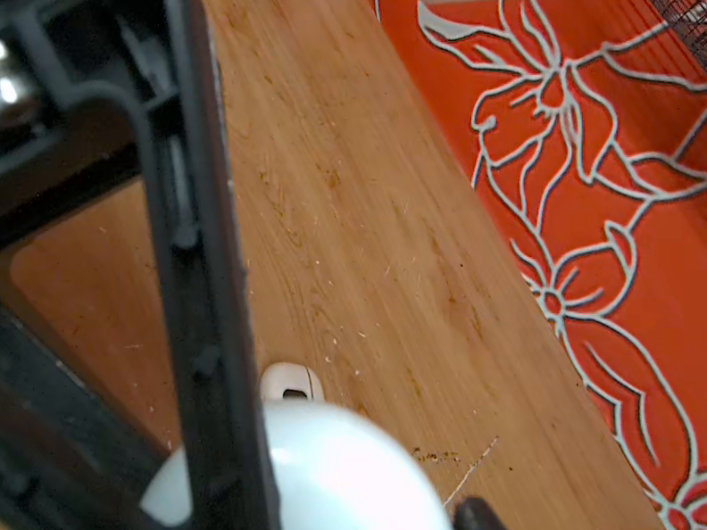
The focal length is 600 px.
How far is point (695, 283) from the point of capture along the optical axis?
652 mm

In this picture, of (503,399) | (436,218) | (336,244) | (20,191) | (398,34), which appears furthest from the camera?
(398,34)

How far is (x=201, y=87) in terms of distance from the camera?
0.065 meters

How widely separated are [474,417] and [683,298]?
0.906ft

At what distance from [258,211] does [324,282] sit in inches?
2.99

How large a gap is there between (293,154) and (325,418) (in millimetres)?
468

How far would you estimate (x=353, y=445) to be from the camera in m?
0.090

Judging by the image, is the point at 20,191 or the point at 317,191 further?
the point at 317,191

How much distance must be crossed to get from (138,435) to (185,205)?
5.3 cm

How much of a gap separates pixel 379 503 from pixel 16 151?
64mm

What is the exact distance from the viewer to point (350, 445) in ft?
0.296

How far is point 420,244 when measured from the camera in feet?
2.009

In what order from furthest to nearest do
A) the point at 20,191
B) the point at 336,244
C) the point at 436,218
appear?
the point at 436,218, the point at 336,244, the point at 20,191

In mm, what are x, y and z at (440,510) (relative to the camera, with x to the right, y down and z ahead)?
(12, 33, 93)

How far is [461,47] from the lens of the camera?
0.768m

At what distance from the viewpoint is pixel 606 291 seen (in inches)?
27.77

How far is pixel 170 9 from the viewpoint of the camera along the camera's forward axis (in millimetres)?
61

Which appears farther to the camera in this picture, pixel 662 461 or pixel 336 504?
pixel 662 461

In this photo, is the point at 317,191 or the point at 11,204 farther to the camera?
the point at 317,191

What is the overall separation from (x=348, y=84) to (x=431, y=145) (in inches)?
5.10

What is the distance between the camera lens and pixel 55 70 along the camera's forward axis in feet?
0.194

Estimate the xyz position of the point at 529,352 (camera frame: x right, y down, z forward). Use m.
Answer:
(0.176, 0.079, 0.653)

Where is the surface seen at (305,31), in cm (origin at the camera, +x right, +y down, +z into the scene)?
(-5.7, -25.2, 66.0)
